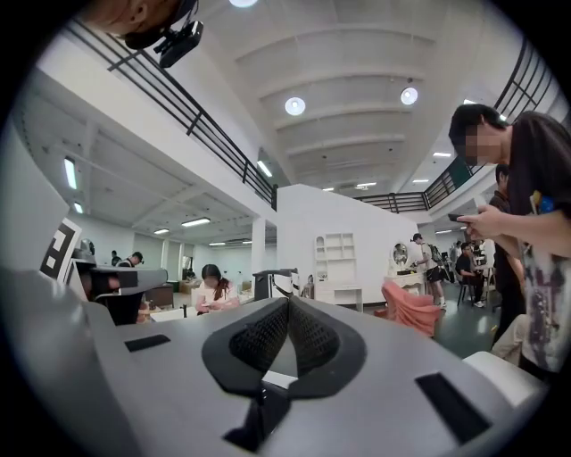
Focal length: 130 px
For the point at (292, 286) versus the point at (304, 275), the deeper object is the point at (304, 275).
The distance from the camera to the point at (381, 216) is 320 centimeters.
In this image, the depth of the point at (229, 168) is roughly 257 centimeters.
